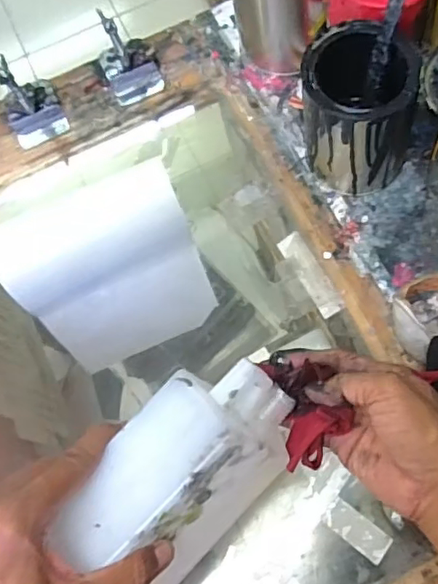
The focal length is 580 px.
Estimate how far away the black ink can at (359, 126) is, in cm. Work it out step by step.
Edges: (360, 20), (360, 194)
Real span: about 17.6 cm
Span in pixels = 194 - 20 = 174 px
Distance = focal length * real span / span in pixels = 580 * 17.6 / 174 = 58.7 cm
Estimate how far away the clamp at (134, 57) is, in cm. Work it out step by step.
Edges: (98, 9), (139, 102)
Real span: about 12.3 cm
Span in pixels = sqrt((139 - 98)^2 + (102 - 9)^2) = 102 px
Distance = focal length * real span / span in pixels = 580 * 12.3 / 102 = 69.9 cm
